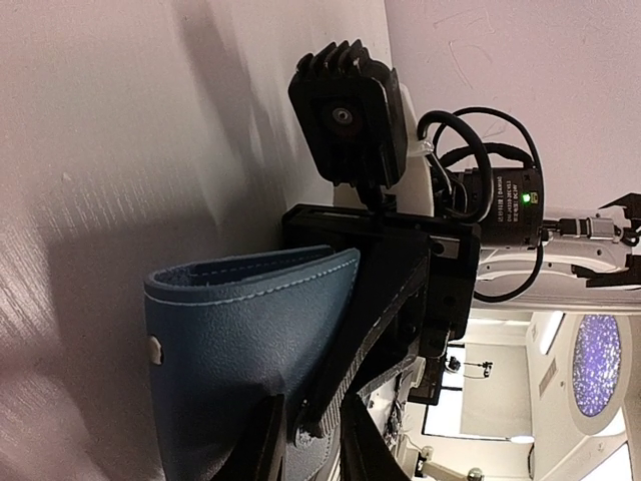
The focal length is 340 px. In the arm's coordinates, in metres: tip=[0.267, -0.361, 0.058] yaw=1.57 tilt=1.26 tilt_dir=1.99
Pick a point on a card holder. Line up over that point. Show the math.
Card holder: pixel (241, 331)
Going straight down, the gripper lands at: (291, 408)
Gap right in the image ≈ -0.019 m
Gap up in the image ≈ 0.030 m
Image right, in the arm's axes = (cos(yaw), sin(yaw)) = (cos(1.57), sin(1.57)) = (0.001, 1.000)
Image up, in the arm's axes = (-sin(yaw), cos(yaw)) = (-1.000, 0.001)
Move = gap right · image right + gap up · image up = -0.019 · (0.001, 1.000) + 0.030 · (-1.000, 0.001) = (-0.030, -0.019) m
Goal = tip + move = (0.267, -0.361) + (-0.030, -0.019) = (0.237, -0.380) m
Distance to move = √((-0.030)² + (-0.019)²) = 0.036 m
Already lined up (within 0.02 m)? 0.036 ≥ 0.02, so no
